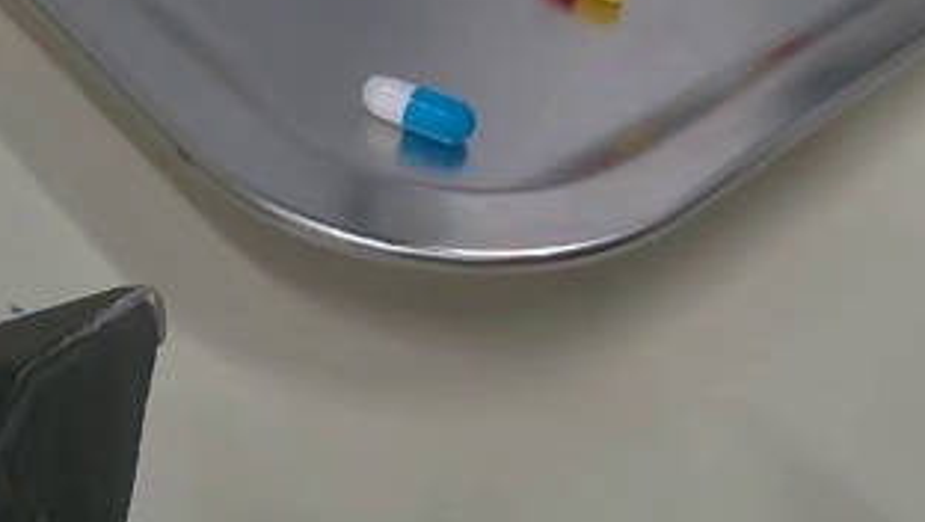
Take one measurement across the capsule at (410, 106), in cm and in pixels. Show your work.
Actual span ≈ 1.9 cm
Edge pixels: (362, 90), (471, 127)
Span in the image = sqrt((471 - 362)^2 + (127 - 90)^2) = 115 px
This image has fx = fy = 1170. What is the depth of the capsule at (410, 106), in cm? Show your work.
Depth = focal length * actual span / span in the image = 1170 * 1.9 / 115 = 19.3 cm
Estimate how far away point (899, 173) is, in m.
0.20
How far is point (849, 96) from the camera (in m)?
0.18
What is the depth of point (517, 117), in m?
0.20
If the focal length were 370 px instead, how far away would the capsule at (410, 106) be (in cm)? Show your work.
Depth = focal length * actual span / span in the image = 370 * 1.9 / 115 = 6.1 cm
